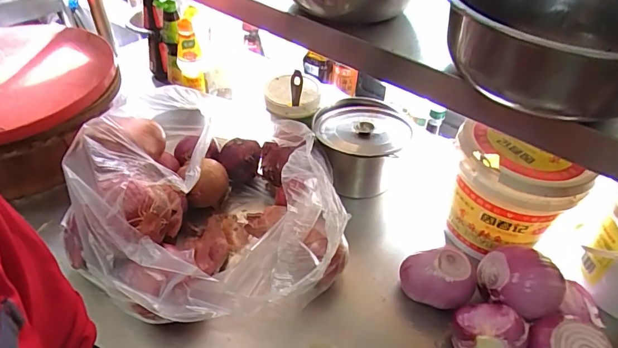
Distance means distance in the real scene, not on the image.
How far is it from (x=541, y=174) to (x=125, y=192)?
1.796 feet

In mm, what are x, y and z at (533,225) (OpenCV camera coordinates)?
(320, 73, 596)

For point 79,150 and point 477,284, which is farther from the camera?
point 477,284

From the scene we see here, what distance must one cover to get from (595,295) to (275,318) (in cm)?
47.1

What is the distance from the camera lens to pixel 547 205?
55.8 cm

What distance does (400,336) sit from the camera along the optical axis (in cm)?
57.1

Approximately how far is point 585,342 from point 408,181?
38.1 cm

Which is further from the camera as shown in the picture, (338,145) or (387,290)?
(338,145)

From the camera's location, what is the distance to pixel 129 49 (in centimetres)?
130.0

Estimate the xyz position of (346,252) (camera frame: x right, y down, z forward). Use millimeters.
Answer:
(53, 111, 594)

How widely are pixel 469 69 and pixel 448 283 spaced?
0.921 ft

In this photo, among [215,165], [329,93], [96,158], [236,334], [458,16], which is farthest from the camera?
[329,93]

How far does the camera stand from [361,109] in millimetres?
753

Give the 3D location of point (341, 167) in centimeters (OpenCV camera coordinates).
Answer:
(5.3, -1.2, 69.4)

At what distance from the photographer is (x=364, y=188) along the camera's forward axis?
71.5 cm

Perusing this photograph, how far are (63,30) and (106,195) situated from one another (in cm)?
53.9

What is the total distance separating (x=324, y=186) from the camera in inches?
20.35

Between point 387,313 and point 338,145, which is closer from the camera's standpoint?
point 387,313

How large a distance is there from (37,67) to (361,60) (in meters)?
0.62

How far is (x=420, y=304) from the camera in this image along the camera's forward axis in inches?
23.32

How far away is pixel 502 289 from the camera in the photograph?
550mm

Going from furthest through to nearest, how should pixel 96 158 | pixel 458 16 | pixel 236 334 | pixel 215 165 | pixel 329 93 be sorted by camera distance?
pixel 329 93 → pixel 215 165 → pixel 236 334 → pixel 96 158 → pixel 458 16

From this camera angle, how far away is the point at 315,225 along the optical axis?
585 mm
